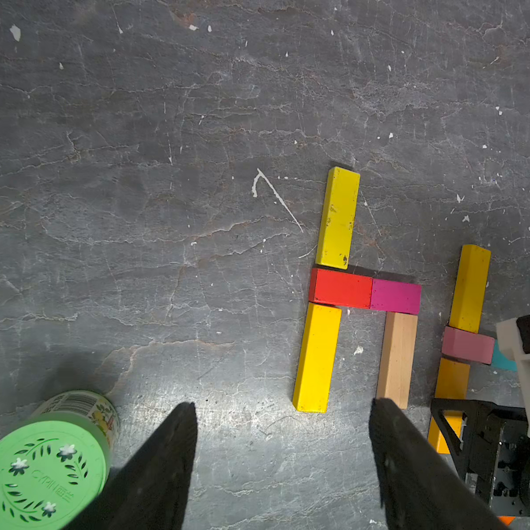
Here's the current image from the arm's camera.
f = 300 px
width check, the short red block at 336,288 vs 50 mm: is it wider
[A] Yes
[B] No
[B]
